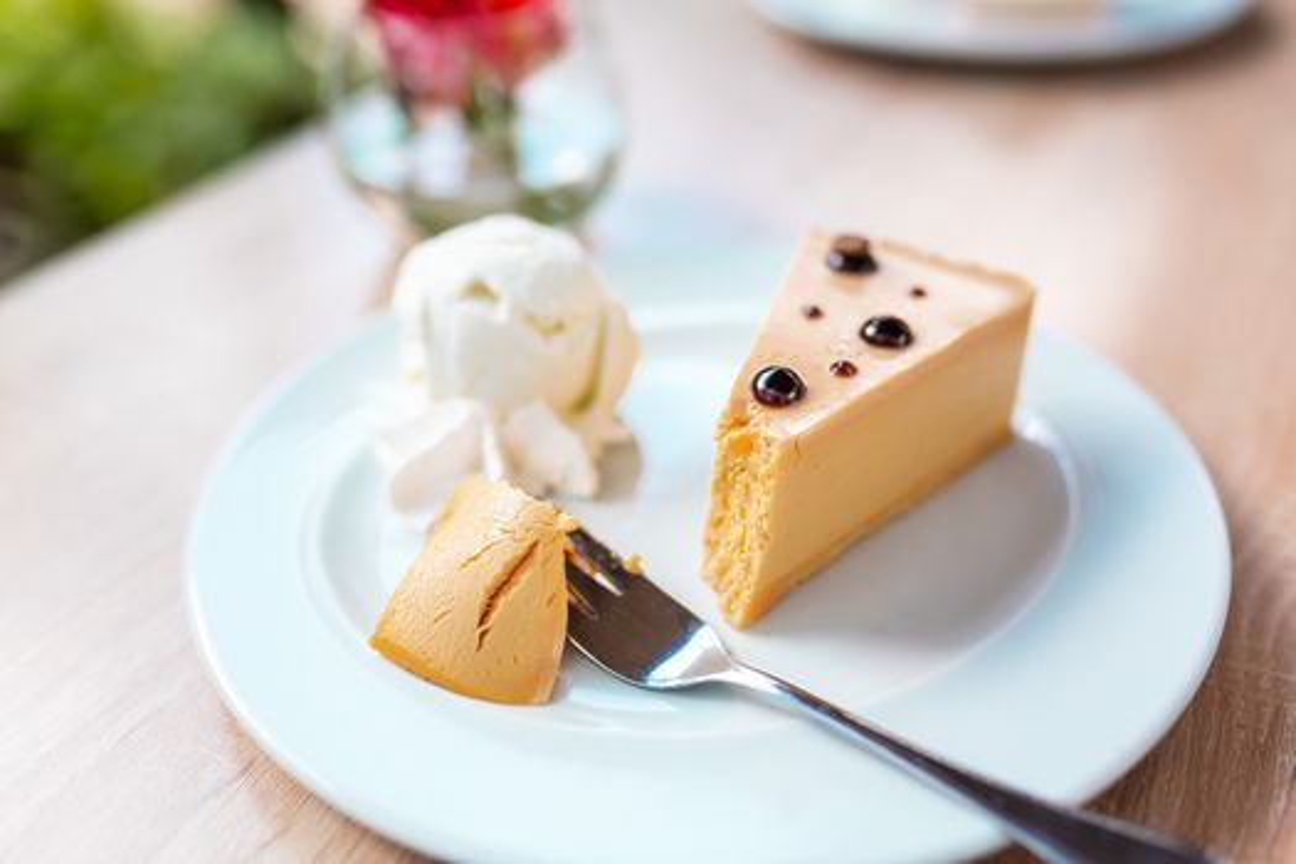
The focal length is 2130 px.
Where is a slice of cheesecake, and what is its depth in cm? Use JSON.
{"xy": [857, 406], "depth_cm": 44.9}
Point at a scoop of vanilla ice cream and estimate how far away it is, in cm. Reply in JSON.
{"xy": [507, 359], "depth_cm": 48.1}
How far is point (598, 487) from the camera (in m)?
0.480
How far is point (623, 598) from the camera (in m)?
0.435
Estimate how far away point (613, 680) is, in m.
0.421
